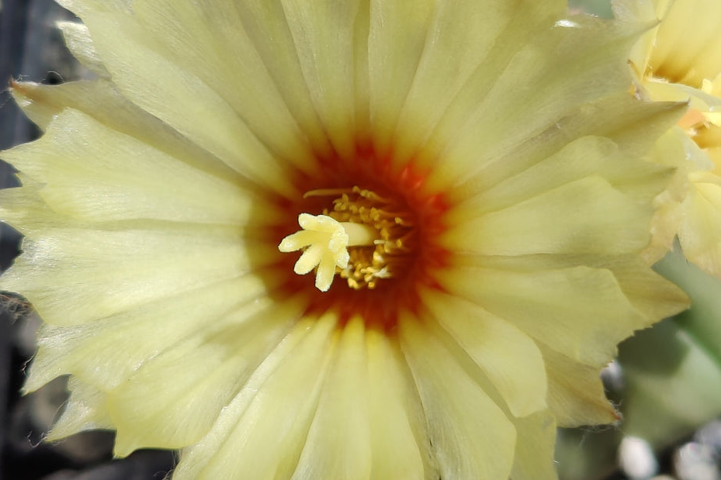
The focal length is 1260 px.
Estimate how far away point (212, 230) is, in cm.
8.9
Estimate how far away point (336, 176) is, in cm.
9.4
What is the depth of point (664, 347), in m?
0.110
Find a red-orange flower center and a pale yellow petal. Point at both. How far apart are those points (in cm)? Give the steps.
Red-orange flower center: pixel (364, 239), depth ≈ 8.7 cm
Pale yellow petal: pixel (141, 330), depth ≈ 8.2 cm
Difference in the image plane ≈ 1.5 cm
Depth difference = 8.7 − 8.2 = 0.5 cm
Total distance = √(difference in the image plane² + depth difference²) = √(1.5² + 0.5²) = 1.6 cm
